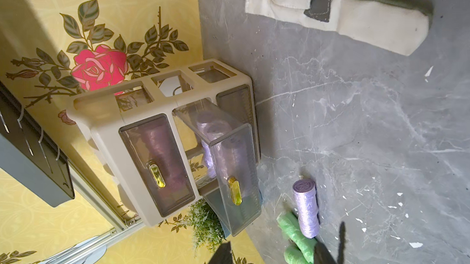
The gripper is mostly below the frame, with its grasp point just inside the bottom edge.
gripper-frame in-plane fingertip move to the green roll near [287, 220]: 4.0 centimetres to the right and 27.6 centimetres down
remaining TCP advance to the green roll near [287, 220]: 27.1 centimetres
